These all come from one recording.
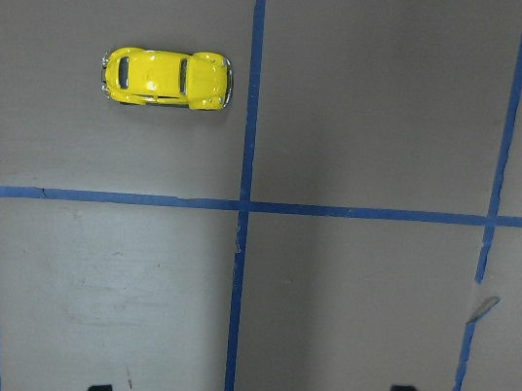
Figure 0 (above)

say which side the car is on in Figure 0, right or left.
left
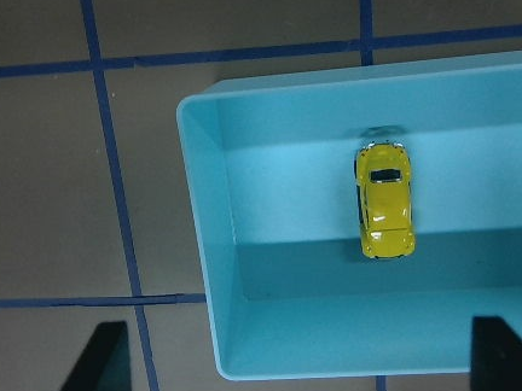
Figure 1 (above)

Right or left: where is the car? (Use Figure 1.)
right
